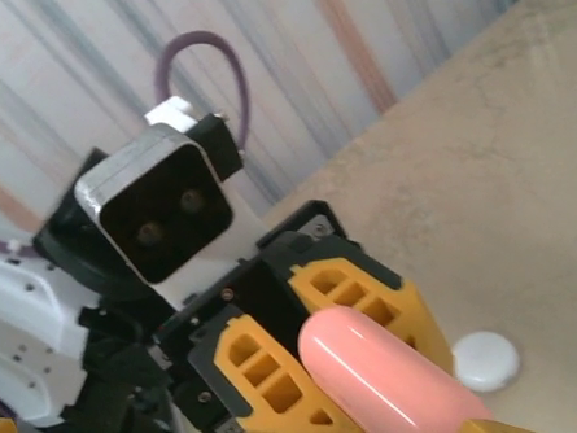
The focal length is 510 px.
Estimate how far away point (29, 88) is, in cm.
66.0
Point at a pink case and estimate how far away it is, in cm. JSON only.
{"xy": [403, 401], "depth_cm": 11.4}
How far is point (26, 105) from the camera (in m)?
0.67
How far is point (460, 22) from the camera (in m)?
0.77
